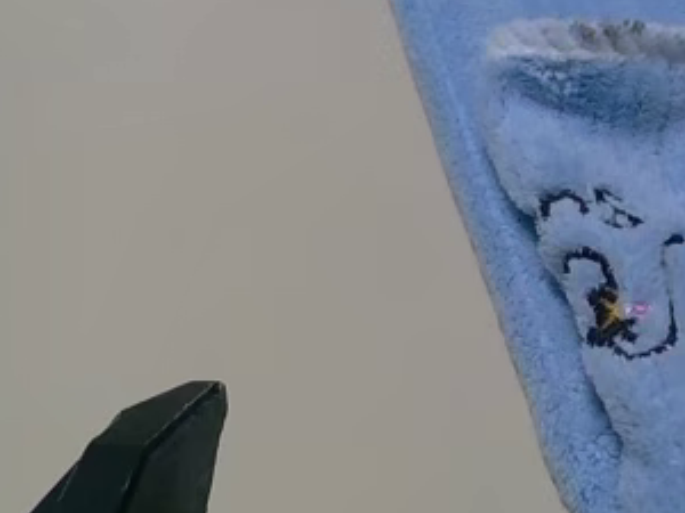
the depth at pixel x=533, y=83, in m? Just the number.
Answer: 0.213
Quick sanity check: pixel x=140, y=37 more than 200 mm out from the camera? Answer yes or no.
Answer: Yes
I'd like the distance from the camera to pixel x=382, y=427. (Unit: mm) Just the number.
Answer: 181
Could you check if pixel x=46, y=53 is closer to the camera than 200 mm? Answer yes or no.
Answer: No
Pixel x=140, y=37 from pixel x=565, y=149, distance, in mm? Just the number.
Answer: 128
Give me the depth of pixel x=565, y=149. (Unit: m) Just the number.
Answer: 0.206
